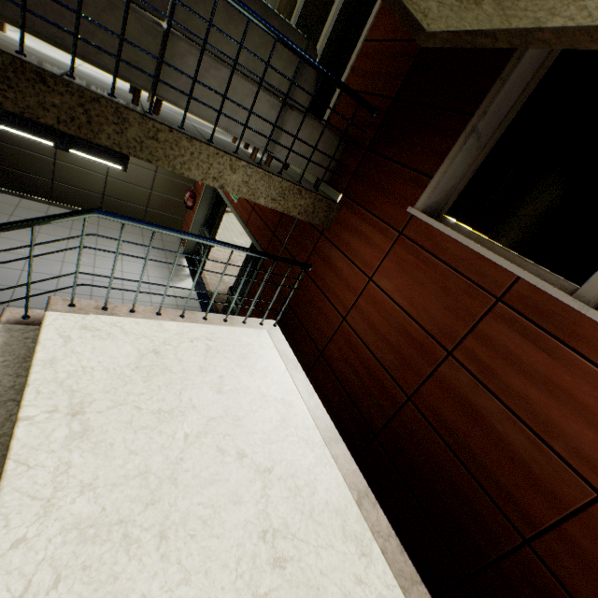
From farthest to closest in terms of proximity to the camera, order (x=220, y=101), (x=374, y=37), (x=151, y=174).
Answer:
(x=151, y=174) → (x=374, y=37) → (x=220, y=101)

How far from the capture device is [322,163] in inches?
131

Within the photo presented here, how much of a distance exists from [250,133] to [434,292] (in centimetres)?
221

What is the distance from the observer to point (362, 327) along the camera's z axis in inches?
114

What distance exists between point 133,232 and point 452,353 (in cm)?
831

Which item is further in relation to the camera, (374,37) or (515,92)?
(374,37)

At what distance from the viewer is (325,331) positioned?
329 centimetres

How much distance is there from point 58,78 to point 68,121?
0.75 feet

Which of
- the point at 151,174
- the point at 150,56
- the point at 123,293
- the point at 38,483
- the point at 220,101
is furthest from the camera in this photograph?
the point at 151,174

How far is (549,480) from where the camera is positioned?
167cm

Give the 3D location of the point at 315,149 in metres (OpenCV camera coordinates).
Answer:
(0.17, -1.55, 3.10)

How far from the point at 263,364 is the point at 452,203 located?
2390 mm

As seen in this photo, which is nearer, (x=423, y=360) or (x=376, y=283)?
(x=423, y=360)

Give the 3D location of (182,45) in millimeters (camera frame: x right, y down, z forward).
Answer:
(-883, -1926, 2270)

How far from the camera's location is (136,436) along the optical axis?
2.05m

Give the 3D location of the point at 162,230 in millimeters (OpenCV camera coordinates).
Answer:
(-1203, -603, 2627)

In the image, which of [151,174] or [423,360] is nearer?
[423,360]

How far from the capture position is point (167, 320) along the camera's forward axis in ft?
10.3

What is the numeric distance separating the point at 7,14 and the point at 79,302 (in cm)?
204

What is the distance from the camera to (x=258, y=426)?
2574 mm

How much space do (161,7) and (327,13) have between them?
3489 millimetres

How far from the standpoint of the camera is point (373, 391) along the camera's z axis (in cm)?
268

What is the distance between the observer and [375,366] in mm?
2703
